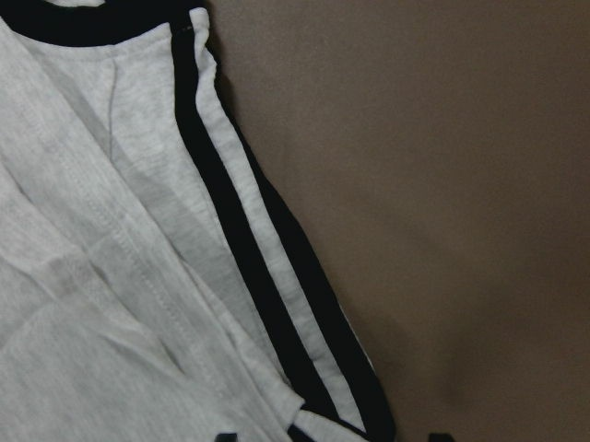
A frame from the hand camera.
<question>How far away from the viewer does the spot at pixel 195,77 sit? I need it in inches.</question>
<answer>7.6 in</answer>
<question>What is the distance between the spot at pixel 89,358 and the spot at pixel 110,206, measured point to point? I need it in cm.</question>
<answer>6.6 cm</answer>
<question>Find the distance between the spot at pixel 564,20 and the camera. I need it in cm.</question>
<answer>17.5 cm</answer>
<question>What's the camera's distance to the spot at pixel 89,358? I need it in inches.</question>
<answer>7.2 in</answer>
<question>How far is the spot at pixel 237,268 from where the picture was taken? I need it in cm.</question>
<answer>18.0 cm</answer>
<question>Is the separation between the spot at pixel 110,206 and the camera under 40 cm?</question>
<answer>Yes</answer>
